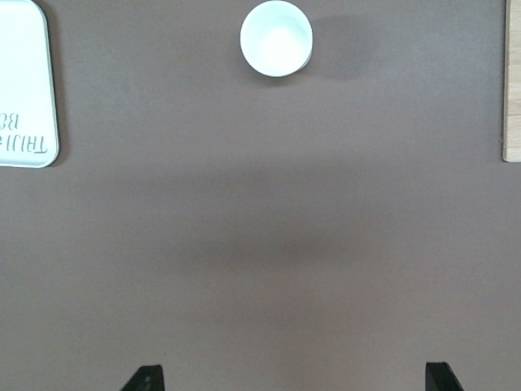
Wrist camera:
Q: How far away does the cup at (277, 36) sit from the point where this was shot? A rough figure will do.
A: Its depth is about 50 cm.
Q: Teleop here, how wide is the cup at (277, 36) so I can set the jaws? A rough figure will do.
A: Around 8 cm, I'd say.
